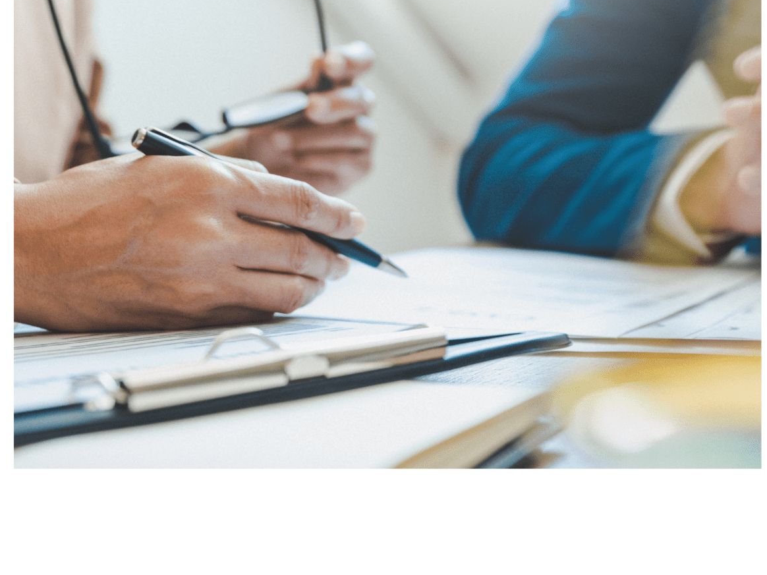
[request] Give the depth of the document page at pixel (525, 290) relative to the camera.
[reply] 49.3cm, roughly.
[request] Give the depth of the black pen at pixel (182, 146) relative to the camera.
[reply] 39.8cm, roughly.
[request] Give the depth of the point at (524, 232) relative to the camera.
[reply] 71.9cm, roughly.
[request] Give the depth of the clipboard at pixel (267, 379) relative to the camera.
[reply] 29.5cm, roughly.
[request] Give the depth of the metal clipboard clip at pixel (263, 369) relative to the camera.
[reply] 29.5cm, roughly.
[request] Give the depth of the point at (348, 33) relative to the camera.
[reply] 63.8cm, roughly.
